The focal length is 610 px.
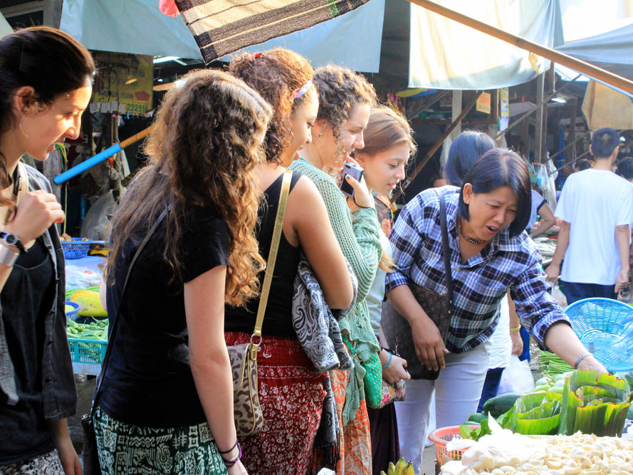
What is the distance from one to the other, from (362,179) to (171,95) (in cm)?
110

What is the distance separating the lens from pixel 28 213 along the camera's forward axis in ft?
4.50

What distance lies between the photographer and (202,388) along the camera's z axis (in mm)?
1491

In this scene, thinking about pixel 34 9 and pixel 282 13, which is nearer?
pixel 282 13

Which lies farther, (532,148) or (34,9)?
(532,148)

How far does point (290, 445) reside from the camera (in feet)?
5.89

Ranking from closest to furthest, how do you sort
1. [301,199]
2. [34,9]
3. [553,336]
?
[301,199] → [553,336] → [34,9]

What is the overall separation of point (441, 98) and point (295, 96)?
672 cm

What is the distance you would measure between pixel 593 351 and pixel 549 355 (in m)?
1.21

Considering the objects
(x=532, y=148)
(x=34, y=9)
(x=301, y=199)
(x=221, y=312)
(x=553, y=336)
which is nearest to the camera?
(x=221, y=312)

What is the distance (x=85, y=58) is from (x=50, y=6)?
305 centimetres

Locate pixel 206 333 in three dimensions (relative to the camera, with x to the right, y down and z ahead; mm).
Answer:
(-261, 228, 1452)

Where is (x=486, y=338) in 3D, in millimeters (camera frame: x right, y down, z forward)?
(839, 498, 2992)

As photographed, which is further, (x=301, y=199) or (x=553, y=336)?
(x=553, y=336)

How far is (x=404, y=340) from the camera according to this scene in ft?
9.93

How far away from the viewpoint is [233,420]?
160 centimetres

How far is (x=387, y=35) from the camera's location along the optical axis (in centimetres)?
654

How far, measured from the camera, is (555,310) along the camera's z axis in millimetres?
2749

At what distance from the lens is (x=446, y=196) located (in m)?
3.02

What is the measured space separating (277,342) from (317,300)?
0.57ft

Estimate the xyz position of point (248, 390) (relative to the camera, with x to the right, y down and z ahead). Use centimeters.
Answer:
(-18, 42, 167)

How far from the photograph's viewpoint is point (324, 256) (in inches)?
70.2

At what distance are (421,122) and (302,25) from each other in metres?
6.07
